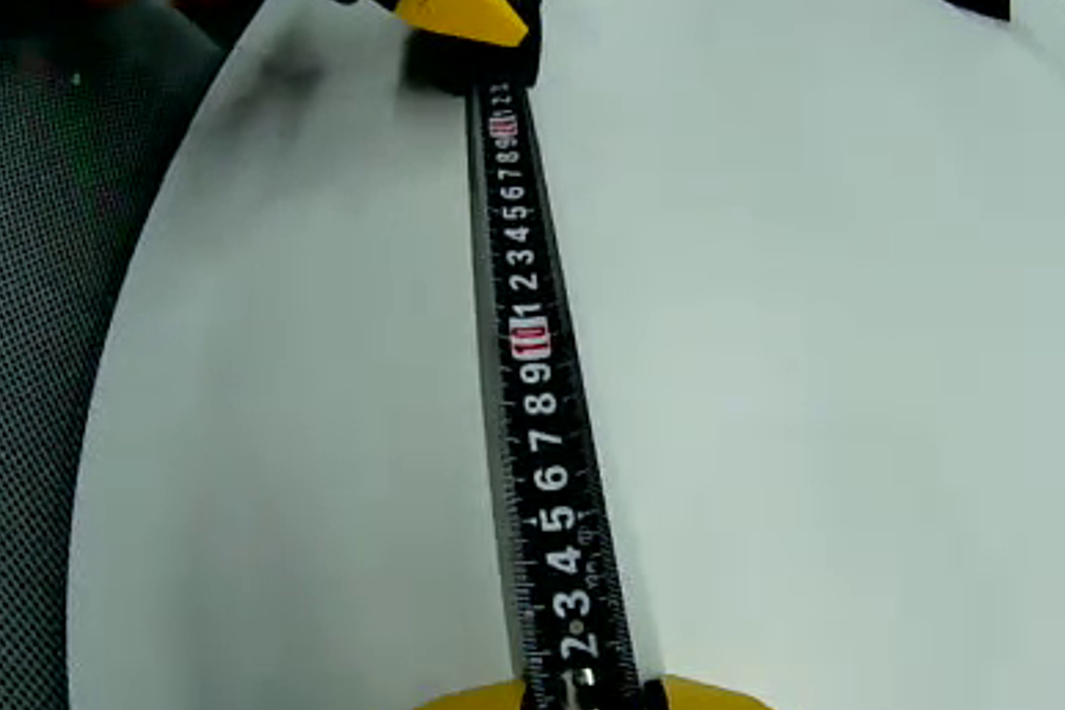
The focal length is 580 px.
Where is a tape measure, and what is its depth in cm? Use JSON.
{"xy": [562, 573], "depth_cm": 12.2}
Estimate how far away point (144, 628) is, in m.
0.12
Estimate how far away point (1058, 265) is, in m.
0.18
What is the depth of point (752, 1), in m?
0.26
